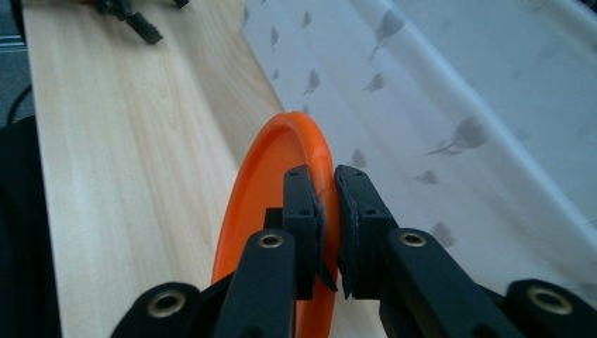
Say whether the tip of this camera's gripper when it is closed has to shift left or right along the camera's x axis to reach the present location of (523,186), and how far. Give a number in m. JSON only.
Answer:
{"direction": "right", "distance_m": 0.112}

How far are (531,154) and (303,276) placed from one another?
45.2 centimetres

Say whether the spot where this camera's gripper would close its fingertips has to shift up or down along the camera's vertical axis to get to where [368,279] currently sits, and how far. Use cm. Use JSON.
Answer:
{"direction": "down", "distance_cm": 2.3}

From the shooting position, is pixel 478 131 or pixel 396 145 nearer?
pixel 478 131

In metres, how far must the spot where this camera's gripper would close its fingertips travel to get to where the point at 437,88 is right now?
0.126

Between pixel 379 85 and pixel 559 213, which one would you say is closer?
pixel 559 213

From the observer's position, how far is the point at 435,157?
0.205 metres

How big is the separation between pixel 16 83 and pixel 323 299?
1496 millimetres

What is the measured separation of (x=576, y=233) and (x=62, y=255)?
355mm

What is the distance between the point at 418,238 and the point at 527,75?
0.428 metres

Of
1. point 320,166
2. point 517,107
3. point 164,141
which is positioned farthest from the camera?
point 517,107

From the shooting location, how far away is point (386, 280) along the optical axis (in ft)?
0.249

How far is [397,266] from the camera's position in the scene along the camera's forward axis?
66 mm

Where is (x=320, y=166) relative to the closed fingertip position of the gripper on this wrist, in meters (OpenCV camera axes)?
(0.000, -0.007, 0.003)

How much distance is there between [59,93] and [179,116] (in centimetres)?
12.8

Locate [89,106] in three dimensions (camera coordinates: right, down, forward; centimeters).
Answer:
(-23.0, -6.9, 33.5)

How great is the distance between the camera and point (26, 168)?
14.72 inches

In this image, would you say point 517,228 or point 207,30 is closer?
point 517,228

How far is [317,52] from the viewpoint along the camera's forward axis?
11.44 inches

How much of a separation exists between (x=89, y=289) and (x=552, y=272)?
322 millimetres

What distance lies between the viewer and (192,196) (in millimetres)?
310

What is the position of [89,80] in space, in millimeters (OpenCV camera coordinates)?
(-242, -102, 352)

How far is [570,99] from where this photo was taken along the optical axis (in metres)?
0.353

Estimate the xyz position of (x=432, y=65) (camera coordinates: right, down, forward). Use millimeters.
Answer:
(85, -65, 193)

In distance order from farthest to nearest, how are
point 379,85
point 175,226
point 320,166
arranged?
point 175,226
point 379,85
point 320,166

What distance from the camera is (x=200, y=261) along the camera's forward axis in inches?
11.02

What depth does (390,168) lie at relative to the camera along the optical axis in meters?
0.245
